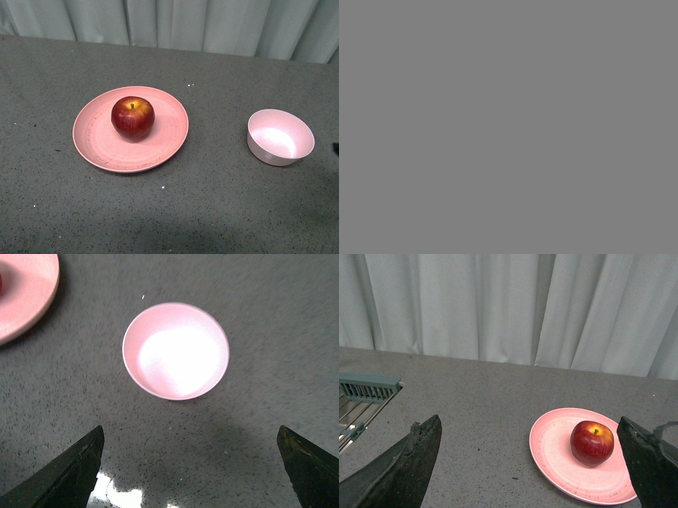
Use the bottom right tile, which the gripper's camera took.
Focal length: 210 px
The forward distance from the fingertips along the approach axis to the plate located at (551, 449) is 0.230 meters.
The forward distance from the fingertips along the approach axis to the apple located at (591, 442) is 0.193 meters.
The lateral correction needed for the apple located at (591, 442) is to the right.
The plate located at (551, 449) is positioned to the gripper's right.
